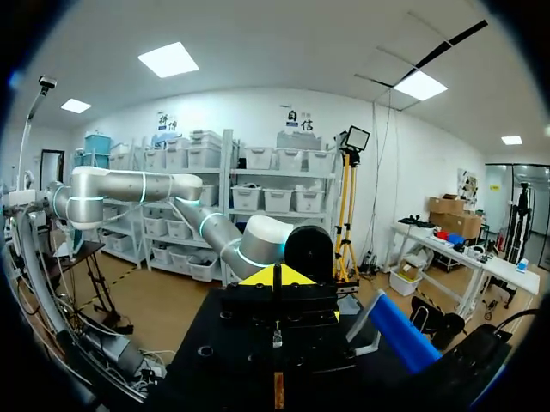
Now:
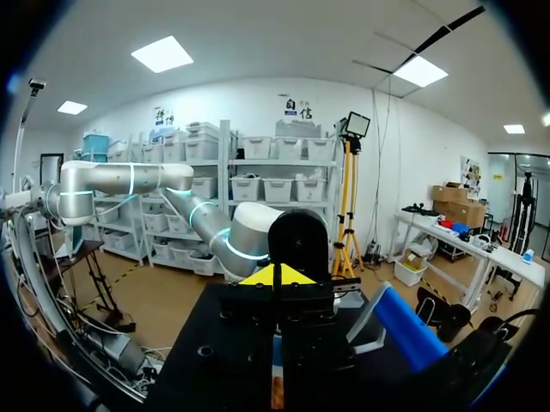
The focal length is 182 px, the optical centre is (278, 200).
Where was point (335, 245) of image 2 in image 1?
[335, 255]
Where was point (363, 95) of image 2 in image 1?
[363, 108]
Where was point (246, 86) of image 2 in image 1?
[249, 95]
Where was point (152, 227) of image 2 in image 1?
[152, 232]
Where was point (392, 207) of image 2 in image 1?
[388, 218]
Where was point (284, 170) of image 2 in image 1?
[284, 181]
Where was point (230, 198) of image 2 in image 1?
[231, 206]
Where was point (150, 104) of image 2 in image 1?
[154, 108]
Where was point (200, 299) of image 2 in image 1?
[204, 302]
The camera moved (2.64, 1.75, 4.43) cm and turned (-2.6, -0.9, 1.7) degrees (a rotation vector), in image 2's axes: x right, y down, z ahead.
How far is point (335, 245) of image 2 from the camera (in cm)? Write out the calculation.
Same point in image 1: (335, 255)
Lens distortion: small
With the camera's turn undone = (335, 255) rotated by (2.6, 0.9, -1.7) degrees = (339, 245)
Shift in x = 339 - 335 = 4 px, too small to triangulate
Depth by eye ~ 176.0 cm
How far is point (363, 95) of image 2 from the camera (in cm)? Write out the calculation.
Same point in image 1: (363, 108)
Lens distortion: too large to triangulate
Depth by eye ~ 215.7 cm
